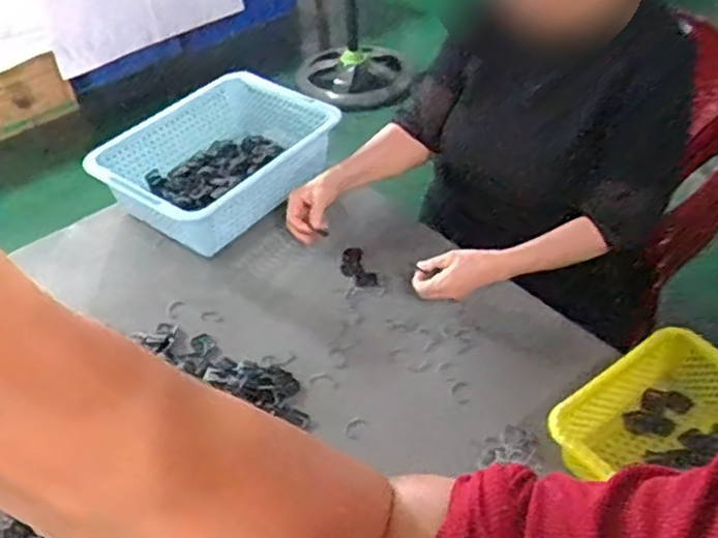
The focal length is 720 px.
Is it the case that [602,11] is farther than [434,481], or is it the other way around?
[602,11]

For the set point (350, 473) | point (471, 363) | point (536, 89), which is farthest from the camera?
point (536, 89)

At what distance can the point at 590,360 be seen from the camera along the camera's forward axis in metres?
1.05

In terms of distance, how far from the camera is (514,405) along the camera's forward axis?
3.250ft

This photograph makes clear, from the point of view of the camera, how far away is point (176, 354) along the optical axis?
3.464ft

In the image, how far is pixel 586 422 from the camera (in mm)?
902

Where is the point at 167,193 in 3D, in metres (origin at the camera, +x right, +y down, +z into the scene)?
(-0.349, -0.136, 1.313)

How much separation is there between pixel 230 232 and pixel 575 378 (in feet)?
1.96

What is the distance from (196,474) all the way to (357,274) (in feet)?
3.19

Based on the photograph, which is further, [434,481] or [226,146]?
[226,146]

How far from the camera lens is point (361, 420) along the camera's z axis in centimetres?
98.3

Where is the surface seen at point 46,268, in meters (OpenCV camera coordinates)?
(-0.566, -0.001, 1.306)

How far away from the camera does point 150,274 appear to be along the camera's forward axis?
3.864 feet

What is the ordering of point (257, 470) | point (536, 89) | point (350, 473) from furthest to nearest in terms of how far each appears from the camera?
point (536, 89)
point (350, 473)
point (257, 470)

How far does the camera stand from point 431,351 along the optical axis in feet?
3.48

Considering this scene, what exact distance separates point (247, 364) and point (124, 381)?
0.87 metres

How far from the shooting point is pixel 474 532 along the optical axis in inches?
9.98

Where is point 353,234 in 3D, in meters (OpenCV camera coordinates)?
(-0.010, -0.059, 1.223)

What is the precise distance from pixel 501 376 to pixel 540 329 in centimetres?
11.8

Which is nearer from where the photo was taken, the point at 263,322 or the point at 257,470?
the point at 257,470

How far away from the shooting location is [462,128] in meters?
1.29

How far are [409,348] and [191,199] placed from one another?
510 millimetres

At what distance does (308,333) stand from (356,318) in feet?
0.25
